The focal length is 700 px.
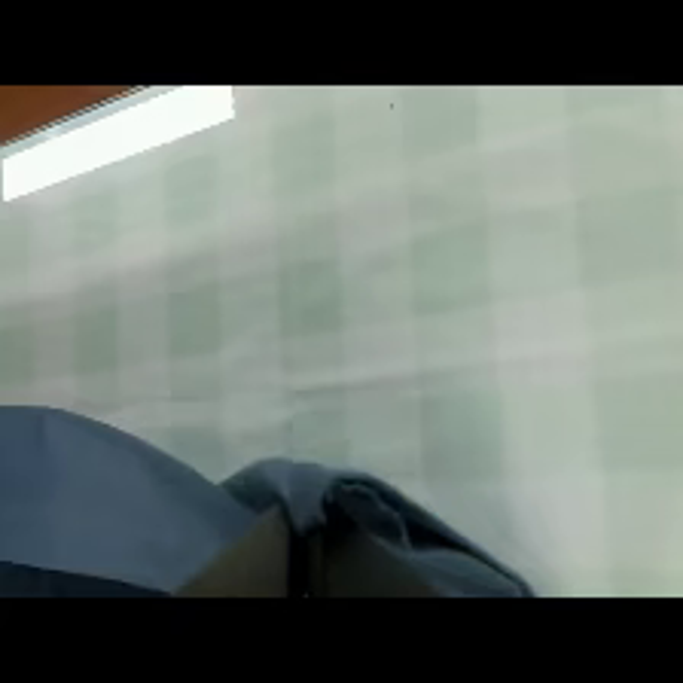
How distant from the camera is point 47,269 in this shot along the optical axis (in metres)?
0.485

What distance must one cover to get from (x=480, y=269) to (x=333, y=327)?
0.082 m

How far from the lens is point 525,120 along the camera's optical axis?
0.335 m

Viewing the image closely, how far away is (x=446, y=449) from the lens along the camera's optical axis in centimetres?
34.2

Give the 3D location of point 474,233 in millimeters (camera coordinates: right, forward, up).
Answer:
(87, 343, 72)

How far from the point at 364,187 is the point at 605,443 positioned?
0.178m

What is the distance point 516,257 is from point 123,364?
0.824ft

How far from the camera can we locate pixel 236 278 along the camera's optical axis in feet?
1.346

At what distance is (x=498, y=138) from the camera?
34.1cm

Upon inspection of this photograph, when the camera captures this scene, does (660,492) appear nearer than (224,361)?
Yes

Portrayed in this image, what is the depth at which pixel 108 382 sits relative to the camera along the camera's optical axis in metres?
0.457

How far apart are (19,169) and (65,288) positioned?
10.7 cm

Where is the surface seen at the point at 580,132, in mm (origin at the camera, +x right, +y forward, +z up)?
(131, 323, 114)

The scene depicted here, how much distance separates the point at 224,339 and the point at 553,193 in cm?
19.4

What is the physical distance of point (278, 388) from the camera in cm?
39.1

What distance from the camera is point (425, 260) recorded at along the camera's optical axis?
35.4 centimetres

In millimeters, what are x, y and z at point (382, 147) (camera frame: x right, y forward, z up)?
(46, 371, 123)

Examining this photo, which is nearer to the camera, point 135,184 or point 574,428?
point 574,428

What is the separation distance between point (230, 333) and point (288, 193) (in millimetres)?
87

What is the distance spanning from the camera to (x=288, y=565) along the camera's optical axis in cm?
15.4
